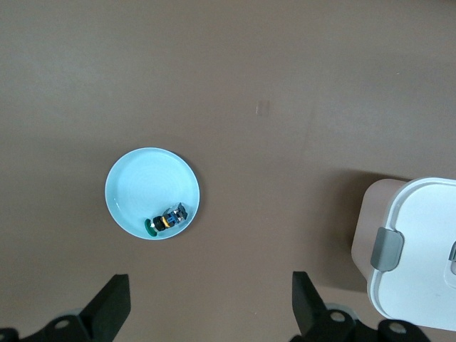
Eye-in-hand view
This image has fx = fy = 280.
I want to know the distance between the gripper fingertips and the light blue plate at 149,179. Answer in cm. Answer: approx. 42.0 centimetres
